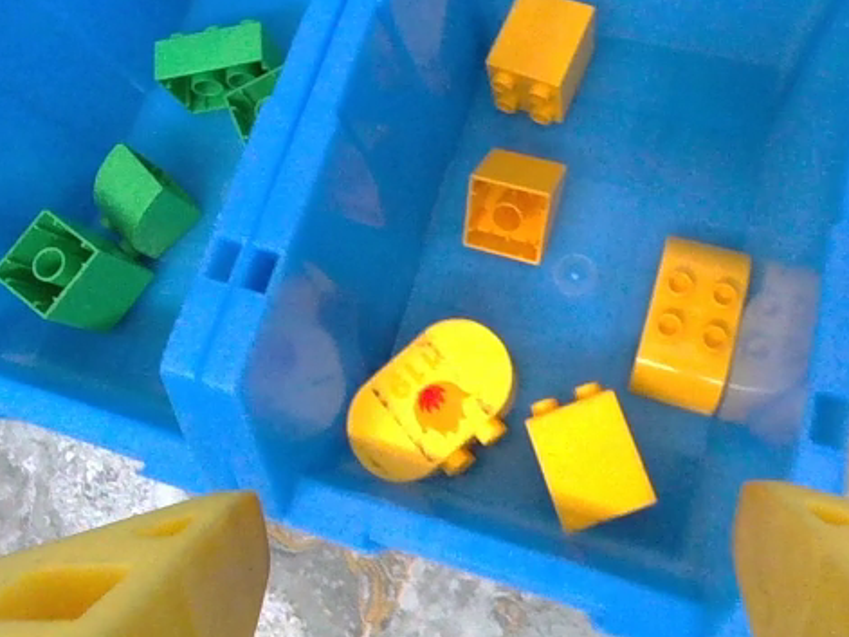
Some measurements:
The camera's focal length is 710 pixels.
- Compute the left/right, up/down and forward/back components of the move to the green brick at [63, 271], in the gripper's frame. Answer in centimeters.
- left: 16.3 centimeters, down: 4.7 centimeters and forward: 16.9 centimeters
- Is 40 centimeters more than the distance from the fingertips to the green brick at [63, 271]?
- yes
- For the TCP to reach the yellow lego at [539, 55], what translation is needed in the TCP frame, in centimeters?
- right: 1.8 centimeters, up: 2.5 centimeters and forward: 21.6 centimeters
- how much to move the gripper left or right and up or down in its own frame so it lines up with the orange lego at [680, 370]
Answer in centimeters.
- right: 6.6 centimeters and down: 7.2 centimeters
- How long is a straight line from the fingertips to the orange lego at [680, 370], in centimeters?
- 17.0 centimeters
